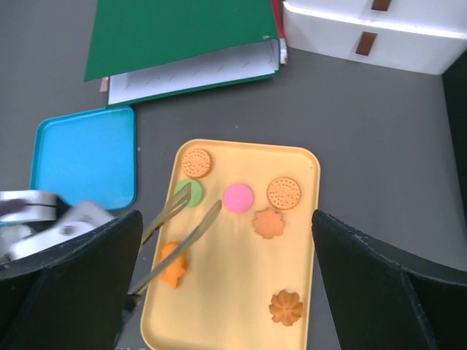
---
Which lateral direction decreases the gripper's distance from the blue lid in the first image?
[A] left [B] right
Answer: [A] left
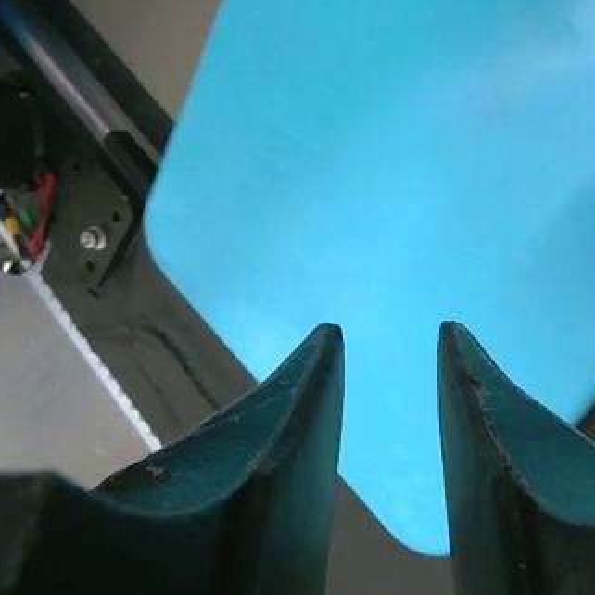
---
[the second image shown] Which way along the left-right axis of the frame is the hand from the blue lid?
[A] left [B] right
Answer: [A] left
